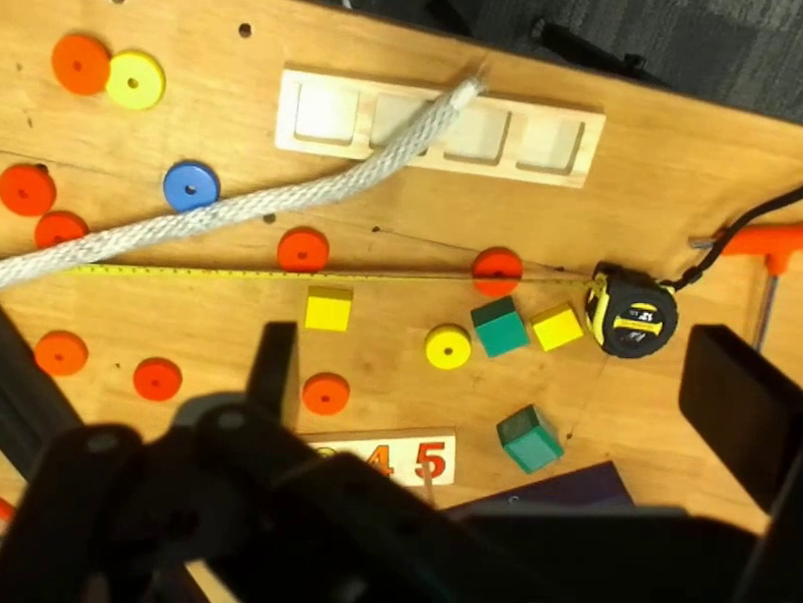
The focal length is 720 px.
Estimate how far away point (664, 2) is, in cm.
132.2
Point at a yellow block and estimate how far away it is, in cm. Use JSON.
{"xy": [327, 314], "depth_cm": 53.7}
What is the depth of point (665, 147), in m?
0.50
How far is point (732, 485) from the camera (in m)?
0.66
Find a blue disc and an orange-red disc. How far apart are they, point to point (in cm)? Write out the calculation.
Blue disc: pixel (192, 183), depth ~ 49.5 cm
Orange-red disc: pixel (78, 58), depth ~ 45.1 cm
Gap across the image ~ 9.6 cm
Depth gap = 49.5 - 45.1 = 4.4 cm
Total distance = sqrt(gap across the image**2 + depth gap**2) = sqrt(9.6**2 + 4.4**2) = 10.6 cm
